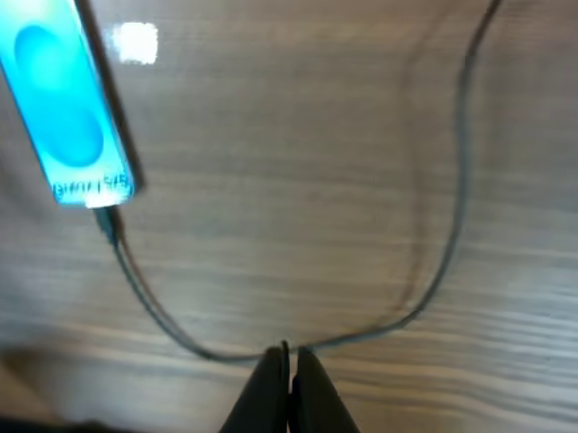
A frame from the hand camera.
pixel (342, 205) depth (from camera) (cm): 28.3
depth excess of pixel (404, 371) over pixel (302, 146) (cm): 5.5
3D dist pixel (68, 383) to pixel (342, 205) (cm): 31.7
